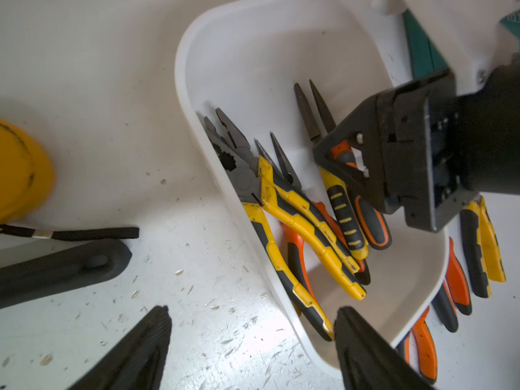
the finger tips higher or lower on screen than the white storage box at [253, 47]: Lower
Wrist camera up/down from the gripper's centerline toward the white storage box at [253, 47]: Up
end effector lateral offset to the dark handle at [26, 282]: Left: 14 cm
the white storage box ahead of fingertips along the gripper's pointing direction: 15 cm
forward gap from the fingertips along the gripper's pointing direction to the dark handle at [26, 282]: 3 cm
